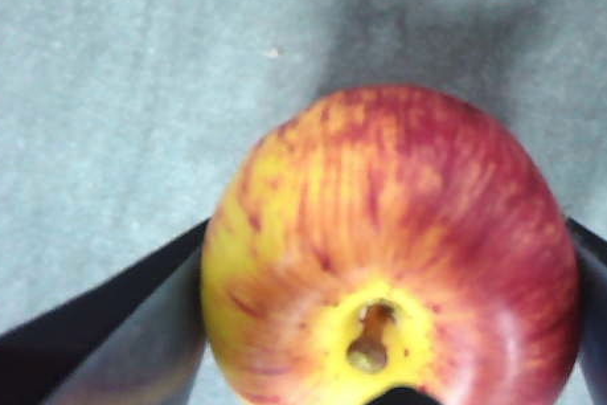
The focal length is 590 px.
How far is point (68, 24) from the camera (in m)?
0.160
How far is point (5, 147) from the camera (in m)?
0.168
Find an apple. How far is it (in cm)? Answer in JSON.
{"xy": [388, 241], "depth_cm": 8.8}
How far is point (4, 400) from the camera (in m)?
0.063
